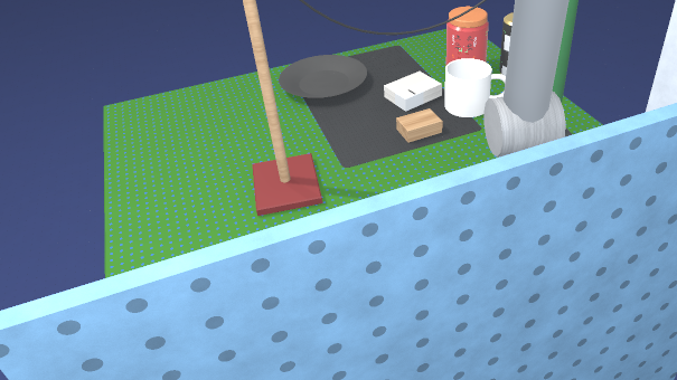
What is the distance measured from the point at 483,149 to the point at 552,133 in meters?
0.227

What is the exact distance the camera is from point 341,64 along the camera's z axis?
121.1cm

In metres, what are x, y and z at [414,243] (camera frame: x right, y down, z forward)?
(0.074, 0.051, 0.542)

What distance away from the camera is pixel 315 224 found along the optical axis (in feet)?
1.624

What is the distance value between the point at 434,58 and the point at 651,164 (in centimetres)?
69.0

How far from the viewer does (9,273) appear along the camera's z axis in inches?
86.23

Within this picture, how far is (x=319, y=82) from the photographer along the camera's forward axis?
117.6cm

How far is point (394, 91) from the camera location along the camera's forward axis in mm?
1073

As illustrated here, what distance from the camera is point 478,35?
106.6 centimetres

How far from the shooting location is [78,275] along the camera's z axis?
214.2 cm

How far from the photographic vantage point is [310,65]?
122.0 centimetres

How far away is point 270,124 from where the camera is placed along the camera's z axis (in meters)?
0.842

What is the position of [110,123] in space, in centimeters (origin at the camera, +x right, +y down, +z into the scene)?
(-44.3, -13.2, 113.3)

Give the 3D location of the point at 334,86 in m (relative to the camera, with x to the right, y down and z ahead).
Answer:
(-0.009, -0.215, 1.156)

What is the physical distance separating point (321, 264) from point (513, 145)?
35.3 cm
